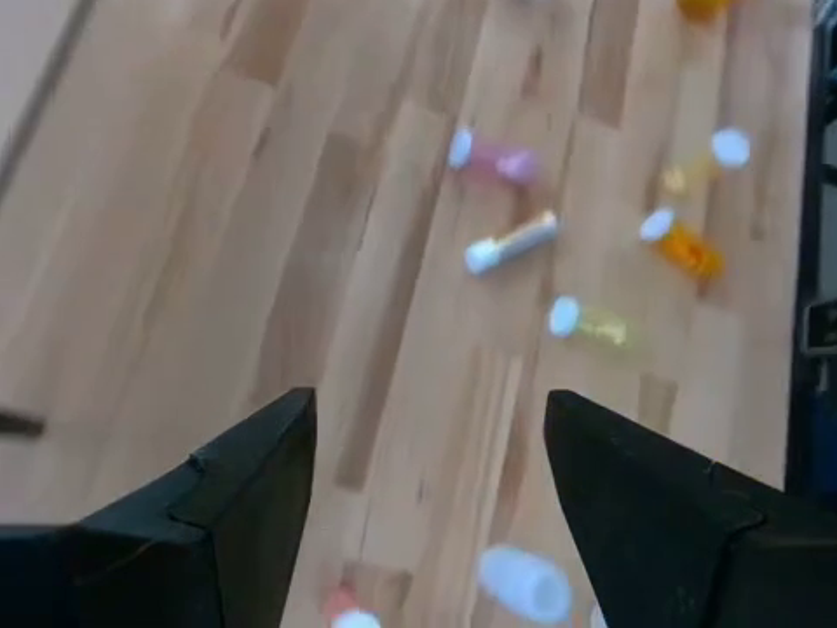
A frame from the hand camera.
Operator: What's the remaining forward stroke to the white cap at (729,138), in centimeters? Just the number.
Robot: 32.7
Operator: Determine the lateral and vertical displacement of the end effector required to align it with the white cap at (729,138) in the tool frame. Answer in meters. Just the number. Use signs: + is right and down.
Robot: [0.232, -0.040]
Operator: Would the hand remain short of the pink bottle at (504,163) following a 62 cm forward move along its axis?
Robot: No.
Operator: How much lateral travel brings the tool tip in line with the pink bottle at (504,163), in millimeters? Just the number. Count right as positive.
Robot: 73
